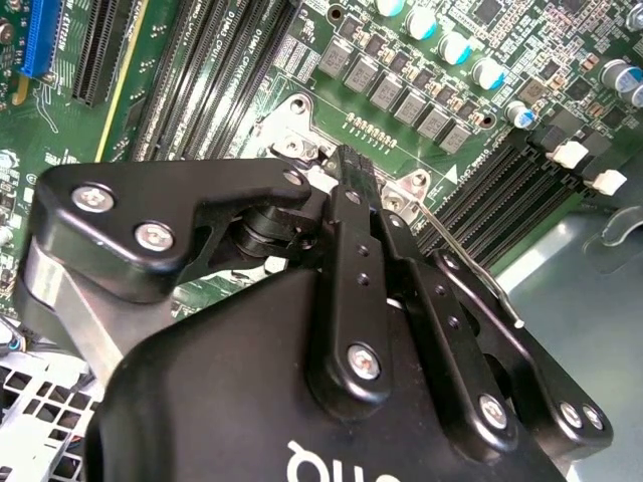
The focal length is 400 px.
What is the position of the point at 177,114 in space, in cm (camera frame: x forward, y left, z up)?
(14.9, 5.3, 4.7)

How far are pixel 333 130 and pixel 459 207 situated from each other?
62mm

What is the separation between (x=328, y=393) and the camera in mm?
65

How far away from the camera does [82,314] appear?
70mm

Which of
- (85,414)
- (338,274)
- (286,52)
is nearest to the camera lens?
(338,274)

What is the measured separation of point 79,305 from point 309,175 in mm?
92

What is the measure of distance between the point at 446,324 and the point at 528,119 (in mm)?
91

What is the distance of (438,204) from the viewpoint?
0.17m

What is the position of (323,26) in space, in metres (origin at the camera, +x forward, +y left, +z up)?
(0.133, -0.001, 0.071)

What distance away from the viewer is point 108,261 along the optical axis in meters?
0.07

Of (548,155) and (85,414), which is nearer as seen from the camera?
(548,155)

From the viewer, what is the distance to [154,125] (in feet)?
0.50

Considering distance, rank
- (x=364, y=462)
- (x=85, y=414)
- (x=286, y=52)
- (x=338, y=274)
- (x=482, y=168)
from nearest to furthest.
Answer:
(x=364, y=462) → (x=338, y=274) → (x=286, y=52) → (x=482, y=168) → (x=85, y=414)

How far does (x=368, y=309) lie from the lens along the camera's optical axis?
0.265 feet

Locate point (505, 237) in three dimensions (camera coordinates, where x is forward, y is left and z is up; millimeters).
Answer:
(177, -83, 1)

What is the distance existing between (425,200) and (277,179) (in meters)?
0.08

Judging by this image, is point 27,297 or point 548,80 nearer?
point 27,297

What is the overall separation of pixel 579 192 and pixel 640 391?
2.79 inches

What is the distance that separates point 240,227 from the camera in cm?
11.5

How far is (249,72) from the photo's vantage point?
141 millimetres

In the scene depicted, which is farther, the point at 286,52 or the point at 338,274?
the point at 286,52

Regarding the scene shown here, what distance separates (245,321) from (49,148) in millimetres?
144

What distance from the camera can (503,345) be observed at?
10.8cm
